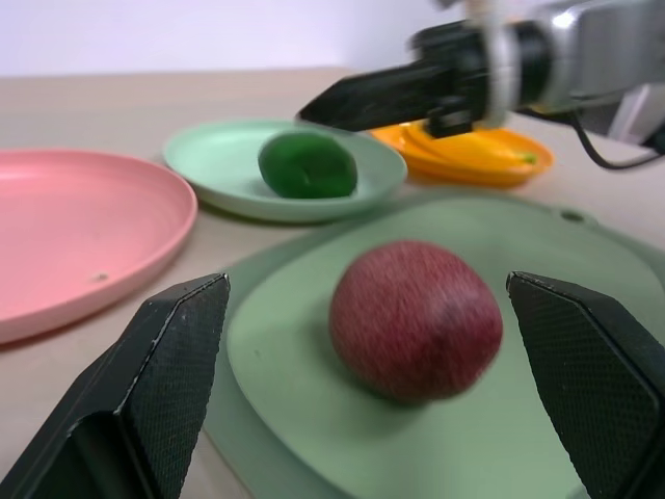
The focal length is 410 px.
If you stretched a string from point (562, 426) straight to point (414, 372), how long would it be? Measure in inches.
2.5 inches.

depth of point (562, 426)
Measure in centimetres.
7.8 centimetres.

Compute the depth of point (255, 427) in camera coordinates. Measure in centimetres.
14.4 centimetres.

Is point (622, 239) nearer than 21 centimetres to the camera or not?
No.

